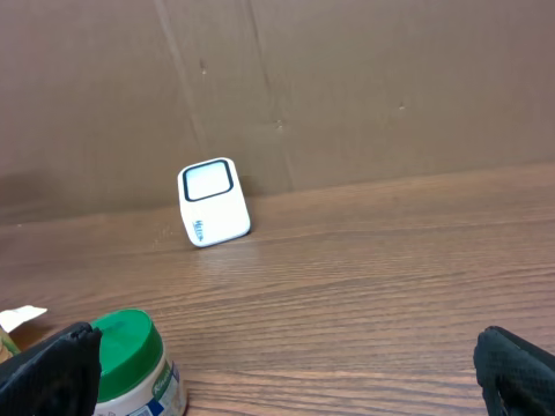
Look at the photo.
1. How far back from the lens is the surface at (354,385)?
28.5 cm.
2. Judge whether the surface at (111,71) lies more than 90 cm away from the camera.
No.
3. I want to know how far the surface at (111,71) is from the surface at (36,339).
42.8 cm.
